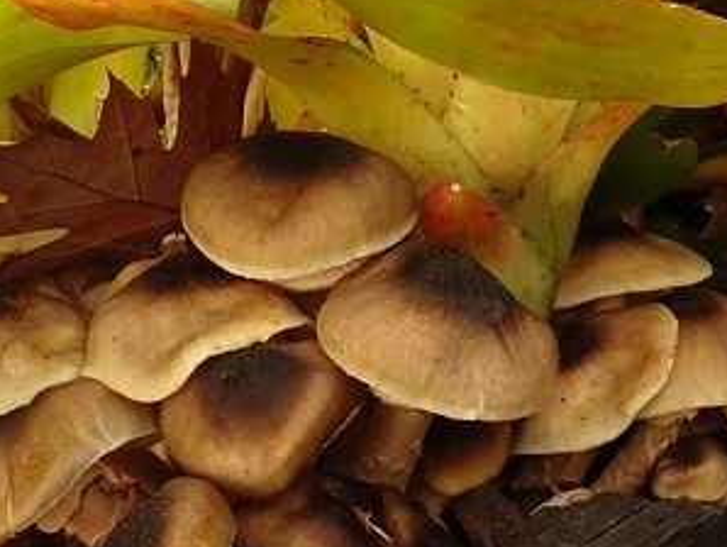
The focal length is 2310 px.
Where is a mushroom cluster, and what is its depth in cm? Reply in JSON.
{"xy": [296, 418], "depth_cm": 58.5}
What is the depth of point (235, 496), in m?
0.592
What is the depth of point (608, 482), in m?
0.682
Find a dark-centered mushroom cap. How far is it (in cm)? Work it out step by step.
Pixel: (440, 335)
Edges: (330, 296), (552, 377)
Size in pixels = sqrt((552 - 330)**2 + (377 - 296)**2) = 236 px
Physical size ~ 6.0 cm
Distance from the camera = focal length * physical size / size in pixels = 2310 * 6.0 / 236 = 58.7 cm
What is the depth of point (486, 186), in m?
0.645
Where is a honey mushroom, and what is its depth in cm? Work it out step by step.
Pixel: (296, 208)
Edges: (181, 211), (415, 203)
Size in pixels = sqrt((415 - 181)**2 + (211 - 203)**2) = 234 px
Physical size ~ 6.1 cm
Distance from the camera = focal length * physical size / size in pixels = 2310 * 6.1 / 234 = 60.2 cm
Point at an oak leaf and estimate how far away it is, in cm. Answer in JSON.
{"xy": [86, 189], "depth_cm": 65.6}
